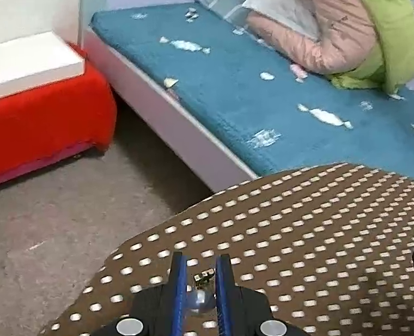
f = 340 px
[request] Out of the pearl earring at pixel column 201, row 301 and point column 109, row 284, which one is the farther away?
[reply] Point column 109, row 284.
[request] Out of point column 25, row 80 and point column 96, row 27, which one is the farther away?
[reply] Point column 96, row 27.
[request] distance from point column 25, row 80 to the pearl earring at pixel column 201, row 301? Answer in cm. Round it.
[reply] About 93 centimetres.
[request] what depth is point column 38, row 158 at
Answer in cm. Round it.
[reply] About 98 centimetres.
